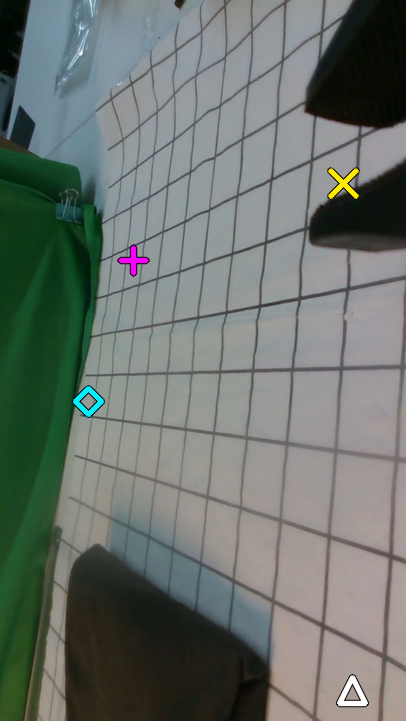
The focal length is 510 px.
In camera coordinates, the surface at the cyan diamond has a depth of 53.1 centimeters.
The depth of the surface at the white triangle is 24.2 centimeters.
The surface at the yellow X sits 29.8 centimeters from the camera.
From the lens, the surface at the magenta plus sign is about 50.2 centimeters away.
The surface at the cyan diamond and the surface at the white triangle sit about 36.4 centimeters from each other.
